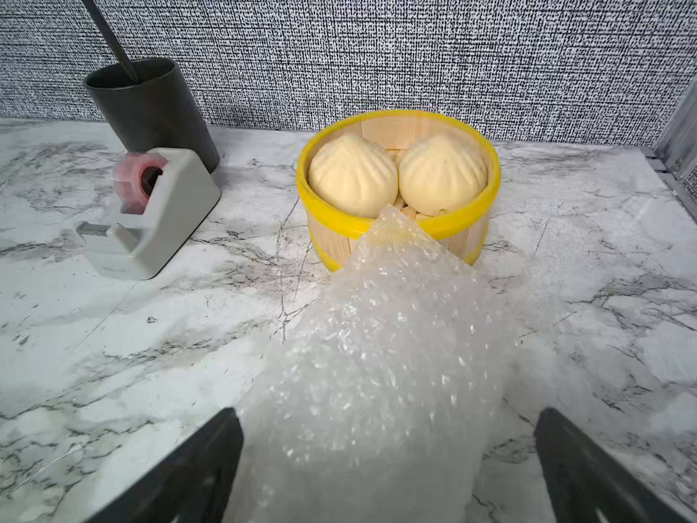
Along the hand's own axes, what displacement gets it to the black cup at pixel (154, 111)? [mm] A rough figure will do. 223 to the left; 79 up; 244 forward
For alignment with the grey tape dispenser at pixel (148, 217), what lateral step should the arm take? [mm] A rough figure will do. 201 to the left
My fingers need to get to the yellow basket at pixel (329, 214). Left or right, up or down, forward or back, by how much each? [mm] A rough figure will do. 43 to the left; 22 up; 133 forward
